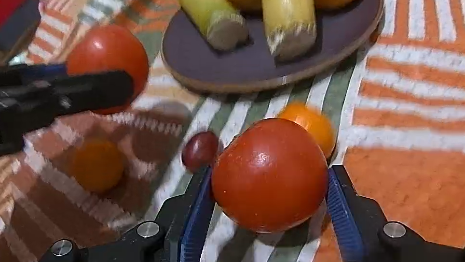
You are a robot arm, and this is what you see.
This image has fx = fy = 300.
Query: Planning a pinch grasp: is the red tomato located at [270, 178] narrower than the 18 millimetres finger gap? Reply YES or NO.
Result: NO.
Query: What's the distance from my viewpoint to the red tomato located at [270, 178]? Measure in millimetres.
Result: 97 millimetres.
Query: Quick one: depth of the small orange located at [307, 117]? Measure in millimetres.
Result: 147 millimetres.
